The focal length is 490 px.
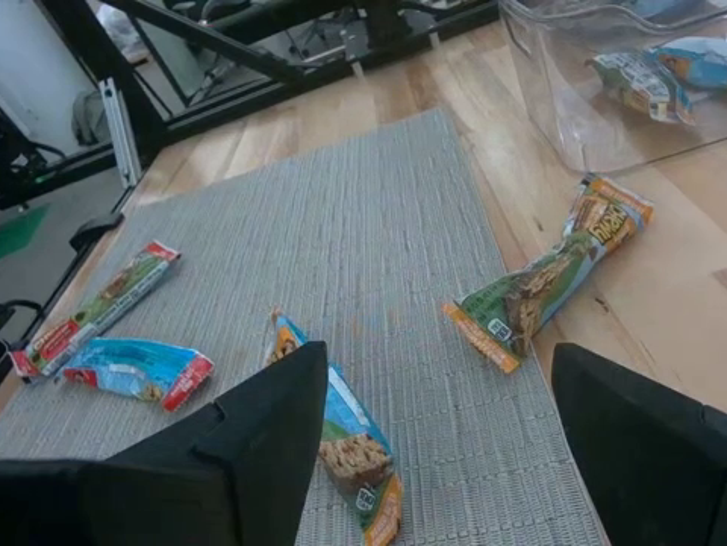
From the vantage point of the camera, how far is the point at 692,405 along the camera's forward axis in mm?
71

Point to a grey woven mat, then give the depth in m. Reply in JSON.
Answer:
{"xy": [347, 213], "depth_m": 0.402}

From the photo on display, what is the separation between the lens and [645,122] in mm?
310

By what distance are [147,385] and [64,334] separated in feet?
0.407

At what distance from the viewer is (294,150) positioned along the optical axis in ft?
1.782

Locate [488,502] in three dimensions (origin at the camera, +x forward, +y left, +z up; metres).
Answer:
(0.191, -0.050, -0.091)

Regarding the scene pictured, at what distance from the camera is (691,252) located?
24.6cm

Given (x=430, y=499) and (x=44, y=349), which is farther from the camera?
(x=44, y=349)

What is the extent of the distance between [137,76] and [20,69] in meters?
3.258

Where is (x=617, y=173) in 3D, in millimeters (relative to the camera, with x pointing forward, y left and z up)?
(317, -169, 66)

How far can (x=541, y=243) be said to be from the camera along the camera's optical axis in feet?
0.962

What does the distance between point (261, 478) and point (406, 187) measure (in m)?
0.349

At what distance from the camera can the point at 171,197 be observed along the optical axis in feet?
1.840

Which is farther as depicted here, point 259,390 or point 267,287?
point 267,287

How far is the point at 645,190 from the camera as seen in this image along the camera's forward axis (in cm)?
29.4

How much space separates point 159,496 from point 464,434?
0.191 m

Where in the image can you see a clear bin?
[695, 76]

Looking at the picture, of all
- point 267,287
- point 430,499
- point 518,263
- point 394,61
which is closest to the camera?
point 430,499

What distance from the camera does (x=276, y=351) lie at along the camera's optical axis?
281mm
